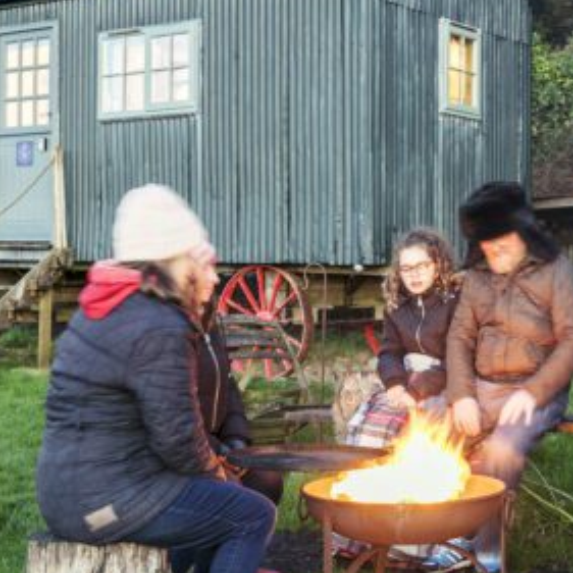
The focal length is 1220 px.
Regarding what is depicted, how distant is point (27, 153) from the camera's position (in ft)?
48.1

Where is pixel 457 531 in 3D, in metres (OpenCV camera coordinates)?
(0.64, 0.92, 4.54)

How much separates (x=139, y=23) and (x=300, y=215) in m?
3.06

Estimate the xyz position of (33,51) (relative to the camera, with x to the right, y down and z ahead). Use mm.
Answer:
(-2998, -2791, 14639)

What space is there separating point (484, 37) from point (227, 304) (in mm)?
4283

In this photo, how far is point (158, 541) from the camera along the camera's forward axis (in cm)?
401

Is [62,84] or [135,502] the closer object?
[135,502]

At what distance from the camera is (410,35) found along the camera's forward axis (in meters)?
12.6

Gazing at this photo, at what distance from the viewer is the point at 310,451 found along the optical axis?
5.07 metres

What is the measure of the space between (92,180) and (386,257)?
12.5 feet

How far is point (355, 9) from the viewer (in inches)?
471

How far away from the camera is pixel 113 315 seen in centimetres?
394

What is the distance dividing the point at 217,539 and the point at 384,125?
336 inches

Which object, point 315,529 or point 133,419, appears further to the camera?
point 315,529

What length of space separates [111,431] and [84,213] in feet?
34.3

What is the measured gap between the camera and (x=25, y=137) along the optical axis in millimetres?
14679

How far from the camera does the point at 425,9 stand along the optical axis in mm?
12772

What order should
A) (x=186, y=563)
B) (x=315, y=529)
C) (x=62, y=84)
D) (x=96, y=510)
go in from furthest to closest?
(x=62, y=84), (x=315, y=529), (x=186, y=563), (x=96, y=510)

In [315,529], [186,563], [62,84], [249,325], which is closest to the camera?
[186,563]

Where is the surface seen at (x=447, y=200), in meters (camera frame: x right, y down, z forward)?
(1.75, -0.93, 13.12)

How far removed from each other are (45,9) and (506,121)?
221 inches

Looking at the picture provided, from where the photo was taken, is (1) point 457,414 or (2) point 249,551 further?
(1) point 457,414

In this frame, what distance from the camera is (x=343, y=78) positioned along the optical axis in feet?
39.6
